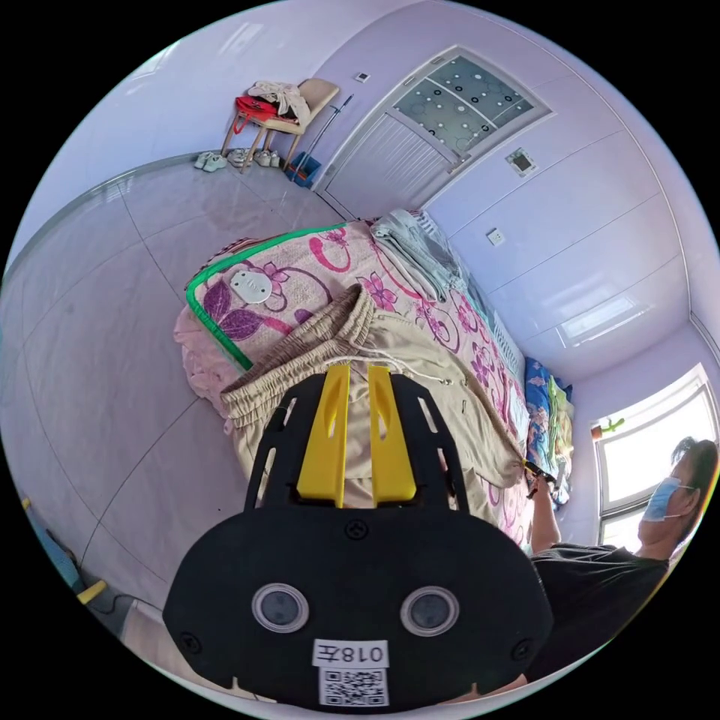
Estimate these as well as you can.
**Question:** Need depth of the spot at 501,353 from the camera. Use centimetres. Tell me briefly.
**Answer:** In this image, the depth of the spot at 501,353 is roughly 135.2 centimetres.

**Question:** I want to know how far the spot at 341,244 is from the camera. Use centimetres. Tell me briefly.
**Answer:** Relative to the camera, the spot at 341,244 sits at a depth of 55.0 centimetres.

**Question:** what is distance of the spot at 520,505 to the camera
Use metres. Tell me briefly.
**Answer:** In this image, the depth of the spot at 520,505 is roughly 0.822 metres.

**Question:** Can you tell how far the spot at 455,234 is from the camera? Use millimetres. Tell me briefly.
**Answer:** The distance from the camera to the spot at 455,234 is 1492 millimetres.

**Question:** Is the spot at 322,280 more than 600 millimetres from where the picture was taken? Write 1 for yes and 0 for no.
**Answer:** 0

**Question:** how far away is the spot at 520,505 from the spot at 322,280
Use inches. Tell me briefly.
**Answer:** Straight-line distance, the spot at 322,280 to the spot at 520,505: 56.3 inches.

